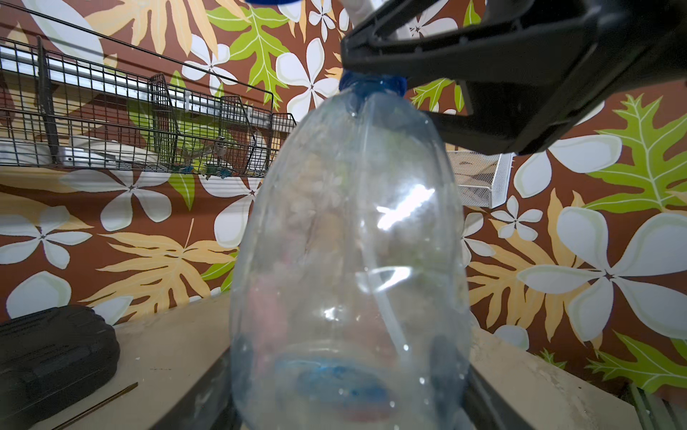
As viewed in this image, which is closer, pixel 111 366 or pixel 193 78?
pixel 111 366

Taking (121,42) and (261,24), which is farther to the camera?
(261,24)

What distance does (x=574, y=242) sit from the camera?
50.0 cm

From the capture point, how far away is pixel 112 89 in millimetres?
361

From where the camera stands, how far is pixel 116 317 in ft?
1.489

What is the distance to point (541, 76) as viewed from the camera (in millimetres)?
78

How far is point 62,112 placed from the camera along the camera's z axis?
349 millimetres

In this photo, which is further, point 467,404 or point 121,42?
point 121,42

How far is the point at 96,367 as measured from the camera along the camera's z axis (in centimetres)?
30.7

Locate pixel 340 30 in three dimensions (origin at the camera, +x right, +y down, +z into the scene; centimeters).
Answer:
(-0.3, -49.0, 69.0)

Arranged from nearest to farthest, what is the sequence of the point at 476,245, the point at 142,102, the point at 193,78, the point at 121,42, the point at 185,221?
1. the point at 121,42
2. the point at 142,102
3. the point at 193,78
4. the point at 185,221
5. the point at 476,245

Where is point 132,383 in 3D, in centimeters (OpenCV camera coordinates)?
(-29.2, 22.4, 33.5)

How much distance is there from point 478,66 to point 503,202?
1.872 ft

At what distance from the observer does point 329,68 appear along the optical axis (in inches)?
27.24

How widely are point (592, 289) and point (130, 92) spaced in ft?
2.984

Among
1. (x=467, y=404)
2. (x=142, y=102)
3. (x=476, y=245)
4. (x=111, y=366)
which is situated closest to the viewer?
(x=467, y=404)

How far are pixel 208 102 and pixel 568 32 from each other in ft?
1.732

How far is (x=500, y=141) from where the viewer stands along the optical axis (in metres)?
0.109

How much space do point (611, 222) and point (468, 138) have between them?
0.579m

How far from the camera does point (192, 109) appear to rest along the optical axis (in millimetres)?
441

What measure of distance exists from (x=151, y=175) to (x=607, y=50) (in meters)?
0.574

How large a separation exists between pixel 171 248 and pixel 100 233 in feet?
0.368

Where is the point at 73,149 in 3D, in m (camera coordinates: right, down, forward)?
(-0.299, -0.065, 0.267)
